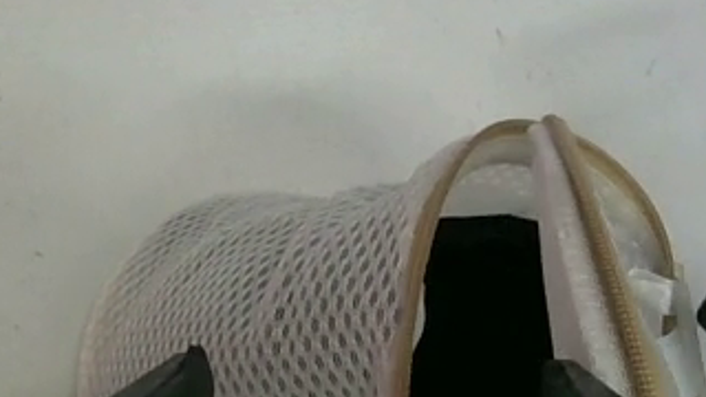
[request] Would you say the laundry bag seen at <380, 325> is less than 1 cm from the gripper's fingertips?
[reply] no
